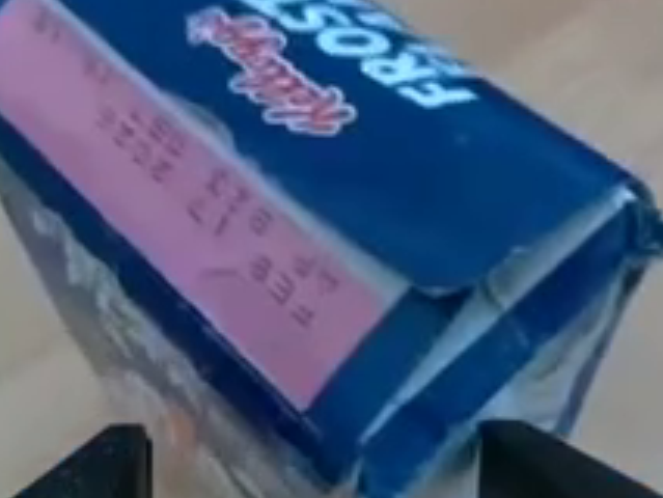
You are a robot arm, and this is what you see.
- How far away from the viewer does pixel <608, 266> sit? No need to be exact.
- Maybe 10 centimetres.
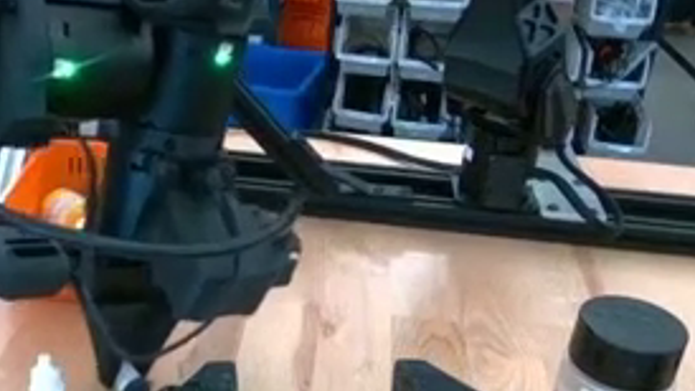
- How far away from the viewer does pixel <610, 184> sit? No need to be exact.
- Maybe 75 centimetres.
